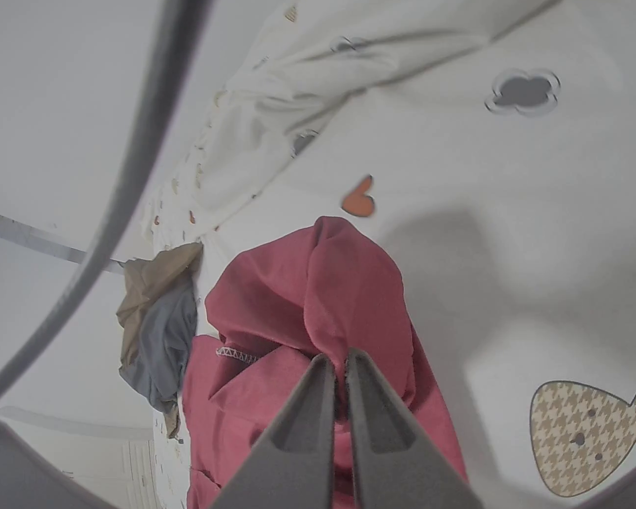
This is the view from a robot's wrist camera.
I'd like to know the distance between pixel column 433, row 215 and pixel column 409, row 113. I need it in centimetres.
9.2 centimetres
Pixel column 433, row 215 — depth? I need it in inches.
5.7 inches
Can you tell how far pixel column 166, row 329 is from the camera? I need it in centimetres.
49.0 centimetres
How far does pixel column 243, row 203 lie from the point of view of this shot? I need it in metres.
0.432 metres
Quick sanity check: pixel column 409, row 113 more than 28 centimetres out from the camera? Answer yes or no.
no
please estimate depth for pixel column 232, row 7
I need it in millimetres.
492 millimetres
